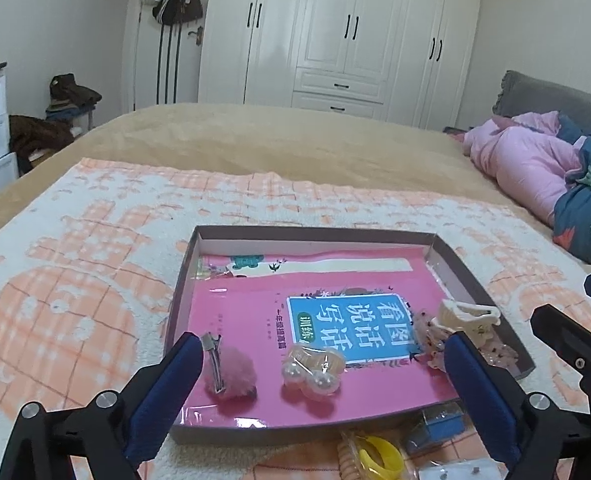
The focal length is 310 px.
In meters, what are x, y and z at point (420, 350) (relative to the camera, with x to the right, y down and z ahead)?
(0.115, 0.103, 0.257)

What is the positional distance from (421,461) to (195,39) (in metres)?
3.261

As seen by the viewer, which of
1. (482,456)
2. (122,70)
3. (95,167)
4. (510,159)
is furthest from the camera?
(122,70)

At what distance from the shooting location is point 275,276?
0.329 meters

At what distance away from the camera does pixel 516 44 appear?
1.593 m

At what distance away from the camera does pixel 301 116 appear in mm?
1327

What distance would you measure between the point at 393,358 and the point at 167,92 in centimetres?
326.0

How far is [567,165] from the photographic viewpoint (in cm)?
59.3

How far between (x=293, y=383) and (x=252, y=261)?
15.9 cm

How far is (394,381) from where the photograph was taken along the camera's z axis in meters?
0.227

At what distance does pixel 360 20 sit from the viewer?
206.0 cm

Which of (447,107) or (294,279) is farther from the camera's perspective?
(447,107)

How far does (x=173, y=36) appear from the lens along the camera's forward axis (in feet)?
7.861

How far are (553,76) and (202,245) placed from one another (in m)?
2.355

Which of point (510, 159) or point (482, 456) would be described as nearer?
point (482, 456)

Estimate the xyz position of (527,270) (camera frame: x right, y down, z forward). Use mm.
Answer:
(371, 45, 393)

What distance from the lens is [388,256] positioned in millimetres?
377
